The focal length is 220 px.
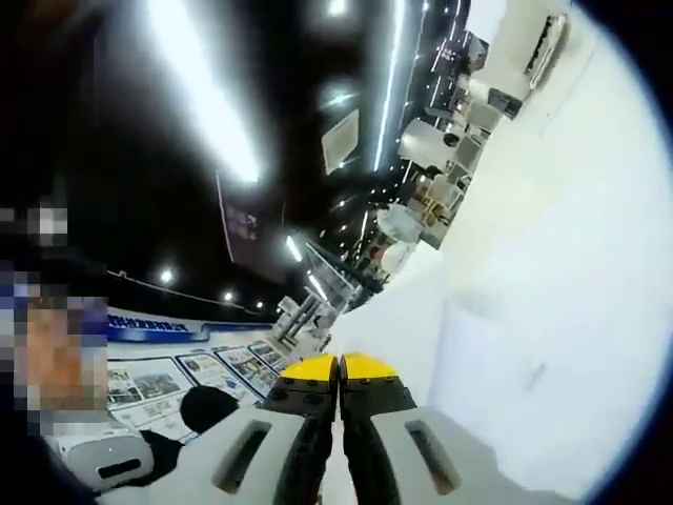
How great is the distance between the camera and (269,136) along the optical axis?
2.262 metres

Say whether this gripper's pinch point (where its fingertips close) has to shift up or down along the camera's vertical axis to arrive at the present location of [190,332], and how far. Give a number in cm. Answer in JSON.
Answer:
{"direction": "down", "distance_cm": 91.0}

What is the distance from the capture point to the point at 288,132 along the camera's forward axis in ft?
7.965

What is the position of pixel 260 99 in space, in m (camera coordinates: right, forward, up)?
(-0.814, 1.818, 1.658)

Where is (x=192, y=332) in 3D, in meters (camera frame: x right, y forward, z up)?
(-1.832, 2.268, -0.976)

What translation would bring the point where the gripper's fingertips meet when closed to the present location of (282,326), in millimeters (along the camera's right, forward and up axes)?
(-1223, 4507, -1503)

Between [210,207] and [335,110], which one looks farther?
[335,110]

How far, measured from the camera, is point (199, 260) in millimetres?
2541

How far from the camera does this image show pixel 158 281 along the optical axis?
2.089 metres

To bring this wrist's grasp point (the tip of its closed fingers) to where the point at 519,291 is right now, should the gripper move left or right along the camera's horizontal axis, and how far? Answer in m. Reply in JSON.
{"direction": "right", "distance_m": 0.147}

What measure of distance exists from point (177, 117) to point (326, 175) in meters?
2.635

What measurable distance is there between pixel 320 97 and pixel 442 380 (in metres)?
3.122

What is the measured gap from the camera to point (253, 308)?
170.61 inches

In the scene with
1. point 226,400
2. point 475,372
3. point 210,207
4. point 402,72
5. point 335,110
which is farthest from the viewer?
point 402,72

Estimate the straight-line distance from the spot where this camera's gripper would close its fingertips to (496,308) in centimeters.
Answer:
14.5

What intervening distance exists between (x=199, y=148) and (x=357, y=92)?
2462 mm

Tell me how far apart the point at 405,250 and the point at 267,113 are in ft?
6.848

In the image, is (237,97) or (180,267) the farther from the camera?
(180,267)

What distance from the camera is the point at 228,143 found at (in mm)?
1695

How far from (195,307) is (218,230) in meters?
1.324

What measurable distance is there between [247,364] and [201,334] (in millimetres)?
775

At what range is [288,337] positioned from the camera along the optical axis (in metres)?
4.734

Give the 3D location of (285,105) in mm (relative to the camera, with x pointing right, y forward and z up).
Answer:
(-602, 2106, 1751)

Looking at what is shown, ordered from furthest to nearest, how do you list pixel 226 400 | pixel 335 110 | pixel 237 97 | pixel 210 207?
1. pixel 335 110
2. pixel 210 207
3. pixel 237 97
4. pixel 226 400

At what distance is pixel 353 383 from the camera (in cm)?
8.1

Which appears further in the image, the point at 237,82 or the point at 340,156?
the point at 340,156

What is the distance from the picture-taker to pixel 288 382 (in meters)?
0.079
